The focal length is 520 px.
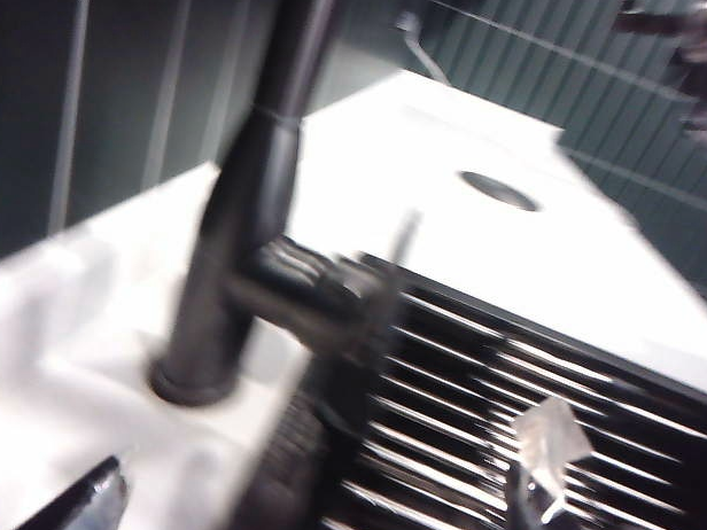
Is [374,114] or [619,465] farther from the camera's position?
[374,114]

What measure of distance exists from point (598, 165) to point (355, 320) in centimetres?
192.0

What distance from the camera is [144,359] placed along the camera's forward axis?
0.263 m

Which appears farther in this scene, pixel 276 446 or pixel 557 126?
pixel 557 126

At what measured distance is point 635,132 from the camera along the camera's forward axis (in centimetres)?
181.2

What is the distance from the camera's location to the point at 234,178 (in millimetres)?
201

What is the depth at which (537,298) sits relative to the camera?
21.09 inches

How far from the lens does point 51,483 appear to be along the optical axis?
192 mm

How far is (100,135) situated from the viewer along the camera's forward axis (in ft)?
0.765

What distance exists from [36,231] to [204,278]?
71mm

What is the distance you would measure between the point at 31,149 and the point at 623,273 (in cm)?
73.2

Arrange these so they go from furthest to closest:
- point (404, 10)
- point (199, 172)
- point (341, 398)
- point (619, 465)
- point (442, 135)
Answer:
point (442, 135)
point (404, 10)
point (619, 465)
point (199, 172)
point (341, 398)

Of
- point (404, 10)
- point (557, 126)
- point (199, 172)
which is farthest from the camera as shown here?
point (557, 126)

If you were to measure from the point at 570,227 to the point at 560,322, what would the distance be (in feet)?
1.345

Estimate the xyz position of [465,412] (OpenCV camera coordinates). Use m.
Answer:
(0.092, 0.121, 0.427)

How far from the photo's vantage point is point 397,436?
377 millimetres

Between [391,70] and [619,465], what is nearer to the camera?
[619,465]

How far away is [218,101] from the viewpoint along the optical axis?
1.136 feet

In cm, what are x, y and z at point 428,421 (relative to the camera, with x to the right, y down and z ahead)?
(5.8, 12.2, 40.3)

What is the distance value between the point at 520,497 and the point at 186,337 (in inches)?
6.82

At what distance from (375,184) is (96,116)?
496 millimetres

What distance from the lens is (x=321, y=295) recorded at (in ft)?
0.683

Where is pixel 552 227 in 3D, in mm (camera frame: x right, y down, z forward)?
(313, -59, 818)
